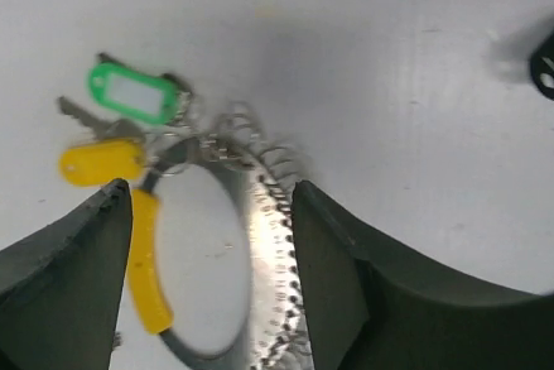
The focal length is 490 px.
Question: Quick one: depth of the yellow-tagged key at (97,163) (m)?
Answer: Its depth is about 0.254 m.

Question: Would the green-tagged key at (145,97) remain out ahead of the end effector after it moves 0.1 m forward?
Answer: No

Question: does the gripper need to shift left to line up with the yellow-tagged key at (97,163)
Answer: Yes

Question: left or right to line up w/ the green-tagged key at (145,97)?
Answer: It's left for the green-tagged key at (145,97).

